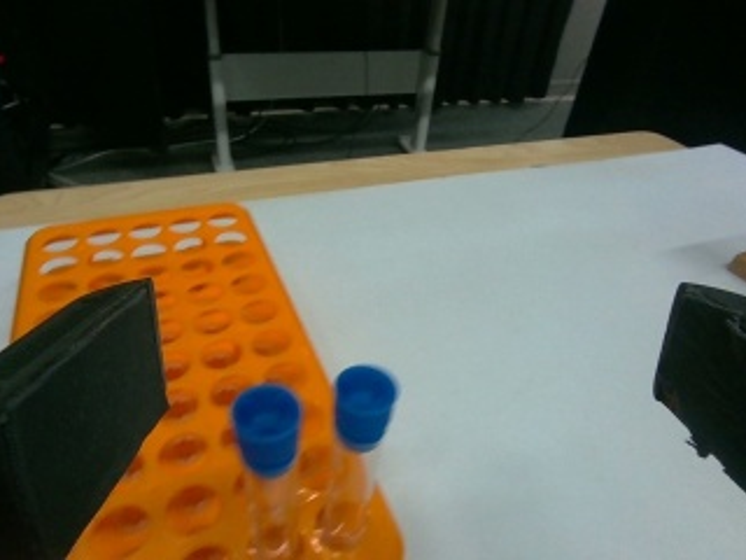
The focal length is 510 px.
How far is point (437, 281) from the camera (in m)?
0.359
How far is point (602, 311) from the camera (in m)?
0.347
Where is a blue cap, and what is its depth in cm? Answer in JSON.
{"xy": [266, 414], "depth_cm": 12.0}
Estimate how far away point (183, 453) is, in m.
0.188
